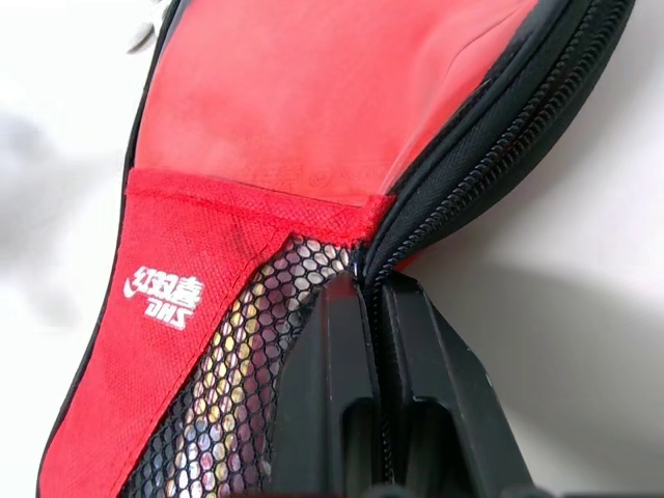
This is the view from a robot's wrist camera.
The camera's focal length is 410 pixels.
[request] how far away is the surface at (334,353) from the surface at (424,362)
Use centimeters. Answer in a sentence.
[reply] I get 1.4 centimetres.
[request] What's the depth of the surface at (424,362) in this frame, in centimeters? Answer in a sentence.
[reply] I'd estimate 6.4 centimetres.
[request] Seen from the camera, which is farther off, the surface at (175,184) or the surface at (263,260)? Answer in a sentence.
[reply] The surface at (175,184), it's more distant.
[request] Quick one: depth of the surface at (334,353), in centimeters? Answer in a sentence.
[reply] The surface at (334,353) sits about 6.4 centimetres away.
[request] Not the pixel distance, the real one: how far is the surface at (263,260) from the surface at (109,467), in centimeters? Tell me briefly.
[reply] Just about 8.7 centimetres.
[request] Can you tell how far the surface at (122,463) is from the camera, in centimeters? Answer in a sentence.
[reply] It's roughly 12.4 centimetres from the lens.
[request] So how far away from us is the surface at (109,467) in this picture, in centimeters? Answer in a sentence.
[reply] It's about 12.7 centimetres away.
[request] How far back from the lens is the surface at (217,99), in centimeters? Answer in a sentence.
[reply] It's about 13.7 centimetres away.
